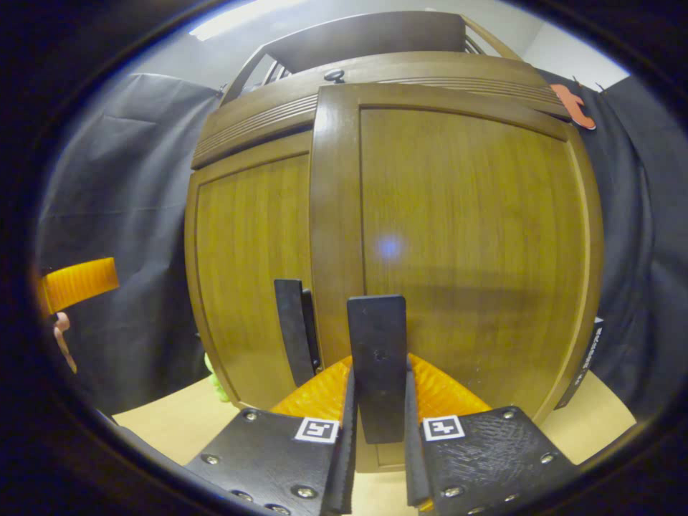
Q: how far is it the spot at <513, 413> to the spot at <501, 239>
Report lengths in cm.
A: Looks like 16.1 cm.
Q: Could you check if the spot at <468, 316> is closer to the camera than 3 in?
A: No
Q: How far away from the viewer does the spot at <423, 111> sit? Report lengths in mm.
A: 165 mm or so.
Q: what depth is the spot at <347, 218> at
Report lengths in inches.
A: Depth: 7.1 in.
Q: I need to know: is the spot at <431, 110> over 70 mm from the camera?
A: Yes
